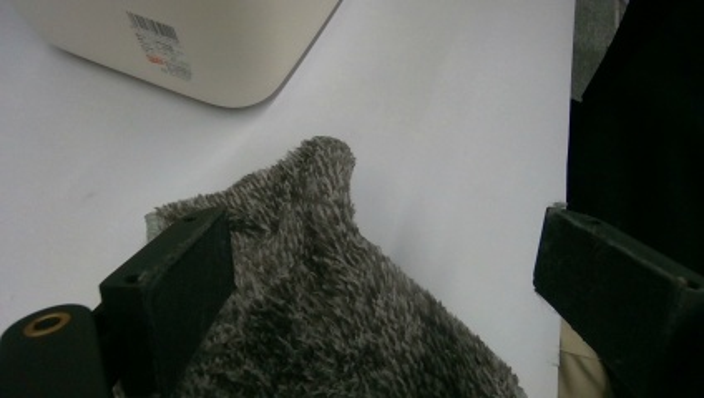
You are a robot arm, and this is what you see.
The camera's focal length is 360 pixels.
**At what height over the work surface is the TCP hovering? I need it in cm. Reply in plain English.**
The fingertips are 8 cm off the work surface.

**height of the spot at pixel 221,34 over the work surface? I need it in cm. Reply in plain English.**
The spot at pixel 221,34 is 7 cm above the work surface.

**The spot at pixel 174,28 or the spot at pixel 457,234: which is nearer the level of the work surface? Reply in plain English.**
Of the spot at pixel 174,28 and the spot at pixel 457,234, the spot at pixel 457,234 is lower.

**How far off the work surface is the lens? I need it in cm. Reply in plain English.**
The camera is 18 cm above the work surface.

